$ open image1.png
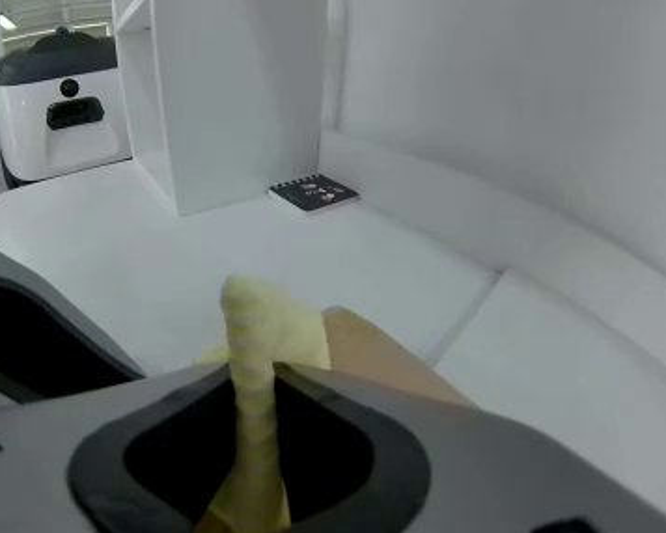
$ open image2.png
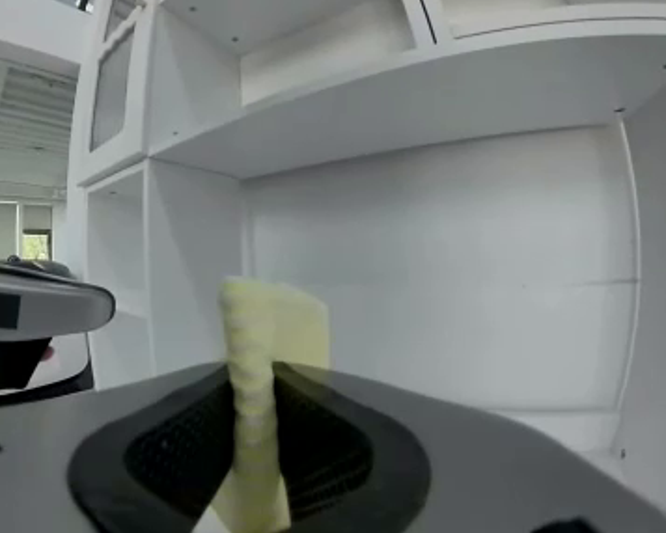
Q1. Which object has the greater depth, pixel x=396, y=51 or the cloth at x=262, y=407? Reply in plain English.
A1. Pixel x=396, y=51 is further.

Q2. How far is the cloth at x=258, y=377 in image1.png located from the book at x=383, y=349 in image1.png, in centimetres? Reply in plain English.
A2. About 7.3 cm, straight-line.

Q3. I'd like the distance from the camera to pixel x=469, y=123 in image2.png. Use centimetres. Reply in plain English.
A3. Somewhere near 35.4 cm.

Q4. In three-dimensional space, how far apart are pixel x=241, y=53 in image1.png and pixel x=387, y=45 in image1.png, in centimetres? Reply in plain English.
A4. 18.8 cm

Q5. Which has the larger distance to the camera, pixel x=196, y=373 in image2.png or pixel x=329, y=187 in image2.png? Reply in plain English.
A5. Pixel x=329, y=187 in image2.png is more distant.

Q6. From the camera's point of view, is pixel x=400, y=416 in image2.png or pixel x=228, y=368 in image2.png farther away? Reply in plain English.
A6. Farther: pixel x=228, y=368 in image2.png

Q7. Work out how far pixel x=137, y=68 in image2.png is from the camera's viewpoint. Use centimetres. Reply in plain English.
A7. Depth: 32.6 cm.

